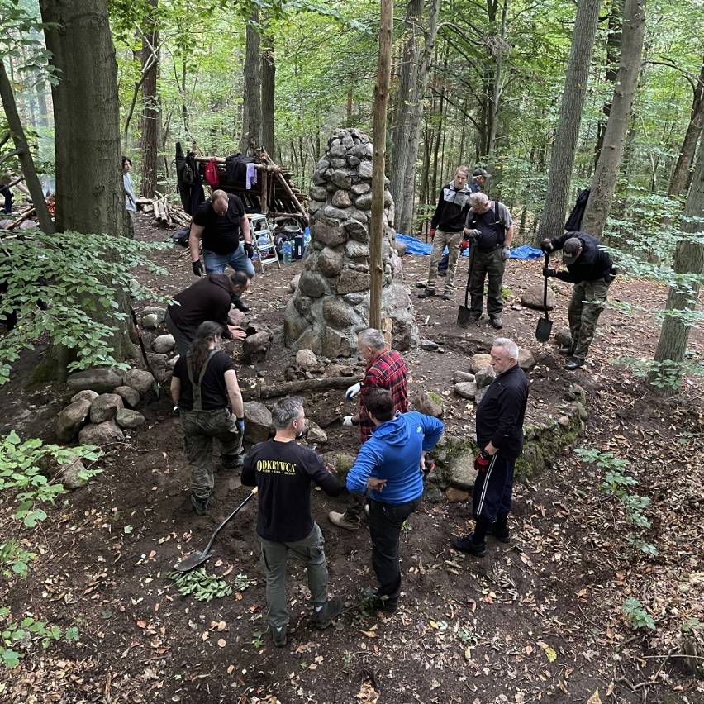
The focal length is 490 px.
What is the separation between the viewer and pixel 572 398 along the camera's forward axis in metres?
5.78

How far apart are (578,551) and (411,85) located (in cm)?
1028

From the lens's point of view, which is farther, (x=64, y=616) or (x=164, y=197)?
(x=164, y=197)

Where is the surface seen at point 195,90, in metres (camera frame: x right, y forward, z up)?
(-7.09, 22.27, 11.83)

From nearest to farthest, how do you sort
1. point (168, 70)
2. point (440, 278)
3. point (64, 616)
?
point (64, 616) < point (440, 278) < point (168, 70)

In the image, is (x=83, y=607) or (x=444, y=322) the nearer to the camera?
(x=83, y=607)

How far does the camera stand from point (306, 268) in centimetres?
644

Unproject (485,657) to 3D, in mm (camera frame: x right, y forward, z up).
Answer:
(951, 3508, -2177)

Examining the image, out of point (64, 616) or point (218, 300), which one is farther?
point (218, 300)

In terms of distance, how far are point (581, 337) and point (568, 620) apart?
362 cm

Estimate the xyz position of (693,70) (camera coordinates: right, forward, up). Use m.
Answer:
(8.65, 12.45, 7.12)

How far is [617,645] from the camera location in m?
3.61

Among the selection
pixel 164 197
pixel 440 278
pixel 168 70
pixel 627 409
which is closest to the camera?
pixel 627 409

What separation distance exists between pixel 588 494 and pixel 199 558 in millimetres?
3784

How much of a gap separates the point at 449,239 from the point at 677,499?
5055 mm

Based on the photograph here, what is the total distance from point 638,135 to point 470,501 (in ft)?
55.4

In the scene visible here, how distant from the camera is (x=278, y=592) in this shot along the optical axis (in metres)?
3.35

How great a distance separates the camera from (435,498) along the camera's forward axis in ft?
15.5

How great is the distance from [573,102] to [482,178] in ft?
13.0

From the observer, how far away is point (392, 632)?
3.62m

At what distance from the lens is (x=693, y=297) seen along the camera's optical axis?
18.1ft

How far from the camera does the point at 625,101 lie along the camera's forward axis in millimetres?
8312

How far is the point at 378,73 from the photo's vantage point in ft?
13.5
